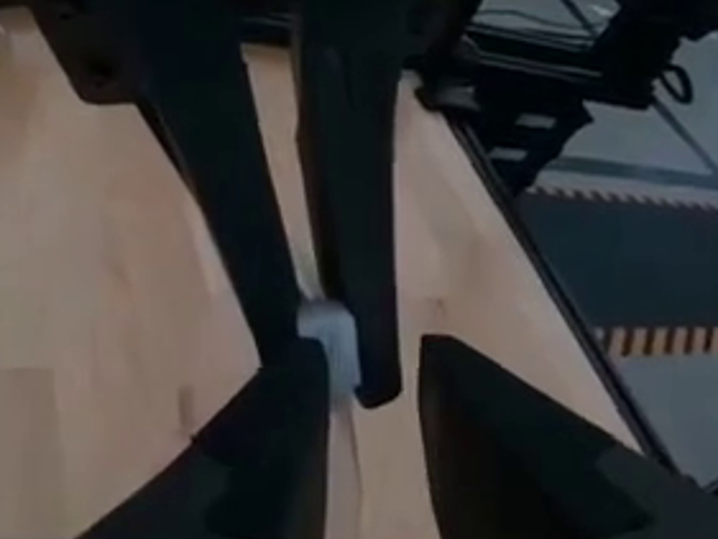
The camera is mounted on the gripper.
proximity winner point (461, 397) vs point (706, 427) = point (461, 397)
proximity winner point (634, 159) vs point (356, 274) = point (356, 274)
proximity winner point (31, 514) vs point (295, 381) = point (295, 381)
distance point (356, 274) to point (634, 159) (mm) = 2482
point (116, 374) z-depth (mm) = 383
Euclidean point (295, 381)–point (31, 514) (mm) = 278
